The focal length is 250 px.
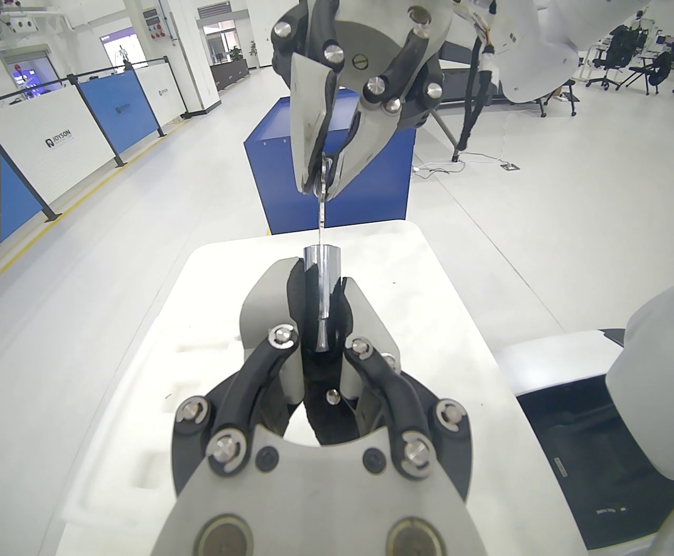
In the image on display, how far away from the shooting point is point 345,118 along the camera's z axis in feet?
2.160

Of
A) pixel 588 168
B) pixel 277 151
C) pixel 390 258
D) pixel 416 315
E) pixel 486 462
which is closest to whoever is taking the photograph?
pixel 486 462

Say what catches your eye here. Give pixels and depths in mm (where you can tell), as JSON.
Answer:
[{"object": "small silver key", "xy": [321, 211]}, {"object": "lock", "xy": [321, 274], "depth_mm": 119}]

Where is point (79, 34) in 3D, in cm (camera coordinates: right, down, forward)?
(-419.3, -428.1, 367.8)

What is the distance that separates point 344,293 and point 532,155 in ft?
10.324

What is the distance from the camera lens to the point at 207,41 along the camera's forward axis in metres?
5.172

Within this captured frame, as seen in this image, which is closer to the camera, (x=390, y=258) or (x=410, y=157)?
(x=390, y=258)

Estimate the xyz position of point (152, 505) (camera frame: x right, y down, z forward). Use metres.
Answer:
(-0.192, 0.251, 0.261)

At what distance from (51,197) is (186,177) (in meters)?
1.463

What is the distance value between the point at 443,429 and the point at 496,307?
1.344m

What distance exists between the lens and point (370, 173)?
635 mm

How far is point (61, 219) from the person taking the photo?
241.5 cm

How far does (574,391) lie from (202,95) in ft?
22.272

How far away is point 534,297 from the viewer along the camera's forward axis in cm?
117.1

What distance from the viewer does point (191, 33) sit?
4415mm

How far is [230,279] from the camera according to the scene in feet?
1.884

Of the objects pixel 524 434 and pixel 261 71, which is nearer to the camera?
pixel 524 434

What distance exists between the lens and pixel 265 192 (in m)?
0.678
